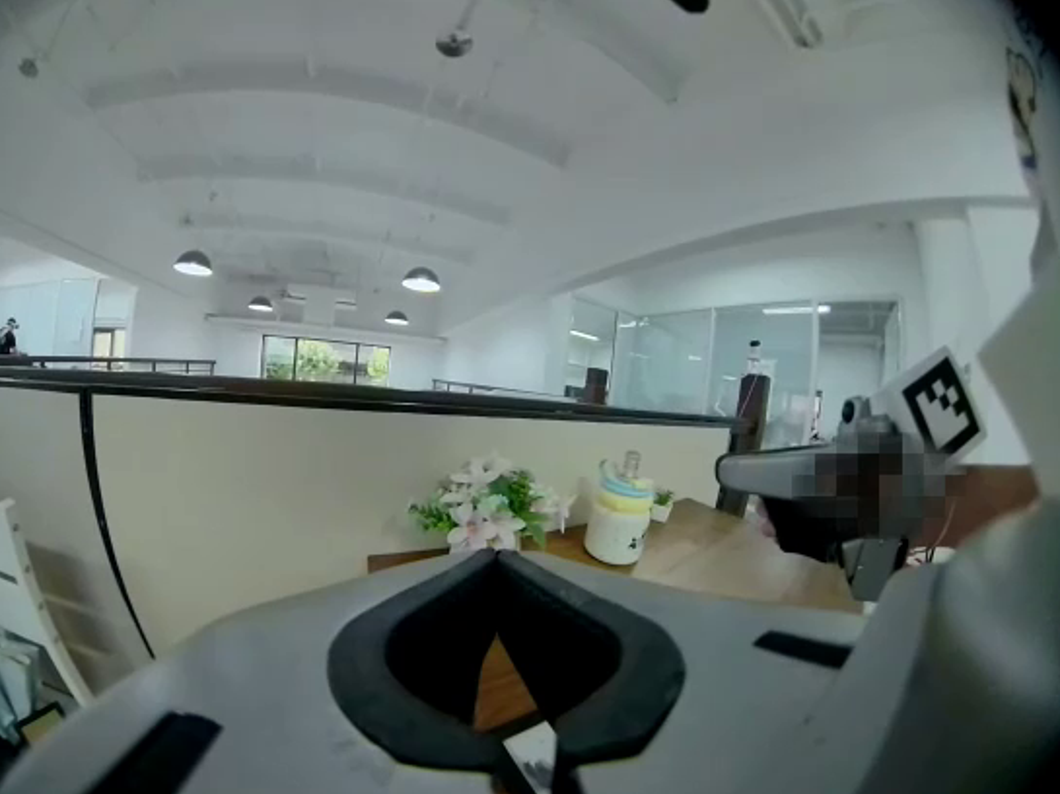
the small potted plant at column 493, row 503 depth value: 0.398 meters.
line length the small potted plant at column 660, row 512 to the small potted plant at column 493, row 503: 0.559 meters.
